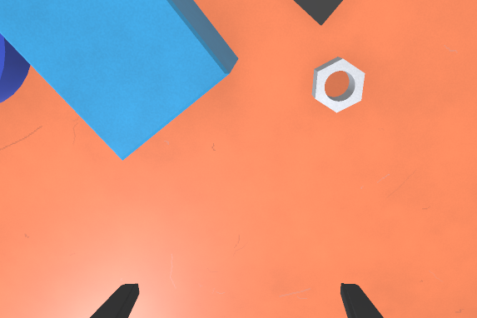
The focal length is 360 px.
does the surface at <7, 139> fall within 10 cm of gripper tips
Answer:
No.
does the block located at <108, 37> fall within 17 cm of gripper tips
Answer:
Yes.
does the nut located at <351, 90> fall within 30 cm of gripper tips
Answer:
Yes.
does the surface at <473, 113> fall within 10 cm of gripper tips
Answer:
No.
